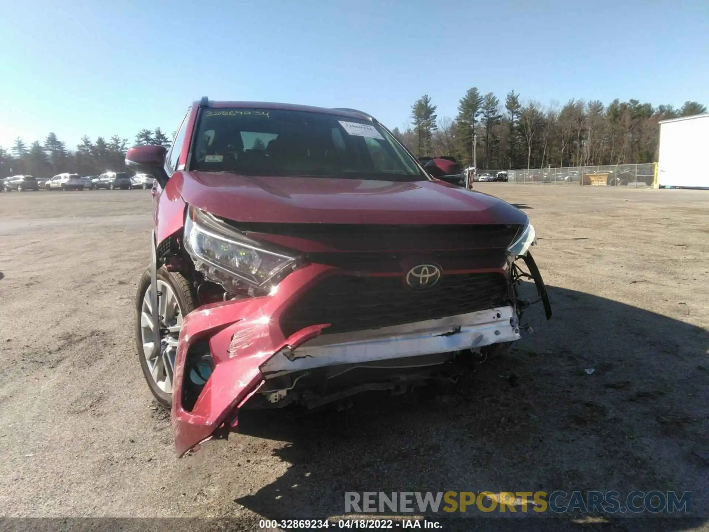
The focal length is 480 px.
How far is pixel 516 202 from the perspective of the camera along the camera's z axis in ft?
66.5

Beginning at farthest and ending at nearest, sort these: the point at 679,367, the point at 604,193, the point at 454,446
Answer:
the point at 604,193
the point at 679,367
the point at 454,446

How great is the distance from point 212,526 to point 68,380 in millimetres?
1922

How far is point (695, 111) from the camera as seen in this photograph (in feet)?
258

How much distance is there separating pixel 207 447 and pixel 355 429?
0.79 metres

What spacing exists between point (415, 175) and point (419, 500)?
6.92 feet

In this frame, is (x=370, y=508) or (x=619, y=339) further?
(x=619, y=339)

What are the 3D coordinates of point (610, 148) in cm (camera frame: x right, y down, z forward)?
(4076, -1874, 7638)

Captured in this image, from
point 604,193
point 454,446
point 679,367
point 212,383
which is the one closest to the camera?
point 212,383

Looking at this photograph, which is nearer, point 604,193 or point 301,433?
point 301,433

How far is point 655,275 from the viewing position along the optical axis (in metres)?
5.93

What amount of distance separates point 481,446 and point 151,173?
2.57m

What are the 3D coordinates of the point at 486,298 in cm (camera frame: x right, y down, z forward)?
(64, 16, 232)

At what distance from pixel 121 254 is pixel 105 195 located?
91.6 ft

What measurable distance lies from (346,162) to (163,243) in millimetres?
1472

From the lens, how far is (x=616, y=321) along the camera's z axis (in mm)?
4285

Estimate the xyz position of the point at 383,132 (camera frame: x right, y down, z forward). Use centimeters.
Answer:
(25, -112, 402)

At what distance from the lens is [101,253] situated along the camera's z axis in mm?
8273

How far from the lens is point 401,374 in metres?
2.24

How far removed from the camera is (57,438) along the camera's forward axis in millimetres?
2562

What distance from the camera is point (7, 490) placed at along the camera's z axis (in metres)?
2.14

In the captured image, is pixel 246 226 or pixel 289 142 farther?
pixel 289 142

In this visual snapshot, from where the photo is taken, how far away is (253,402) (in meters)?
1.93
